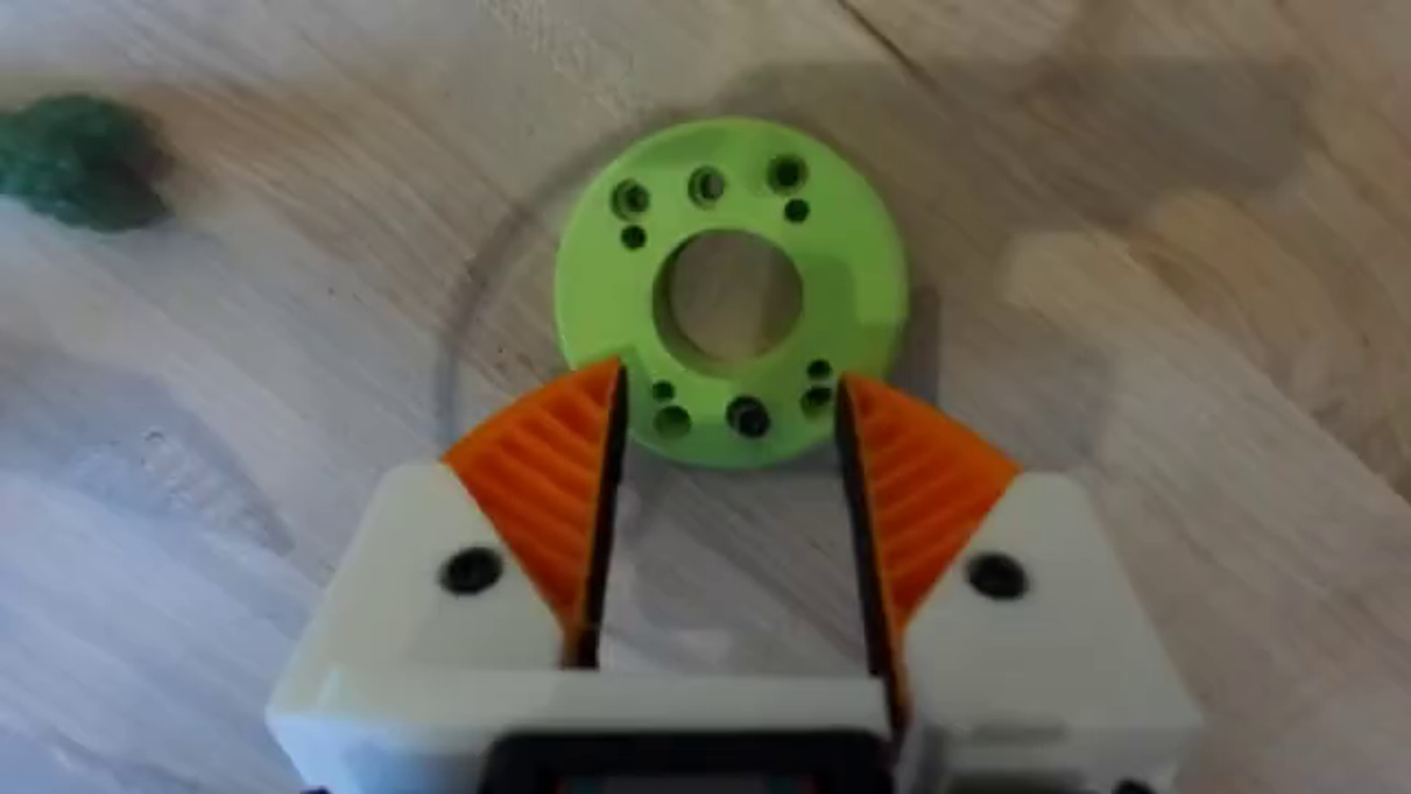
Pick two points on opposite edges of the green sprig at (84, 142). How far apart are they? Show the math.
Physical span ≈ 3.4 cm
Edges: (84, 95), (84, 226)
Apparent span = 226 - 95 = 131 px
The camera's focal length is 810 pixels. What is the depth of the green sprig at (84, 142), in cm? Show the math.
Depth = focal length * physical span / apparent span = 810 * 3.4 / 131 = 21.0 cm
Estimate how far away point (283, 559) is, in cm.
25.7
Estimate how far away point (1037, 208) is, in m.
0.218
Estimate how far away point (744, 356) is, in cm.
22.7
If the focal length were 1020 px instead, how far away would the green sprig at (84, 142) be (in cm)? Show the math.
Depth = focal length * physical span / apparent span = 1020 * 3.4 / 131 = 26.5 cm
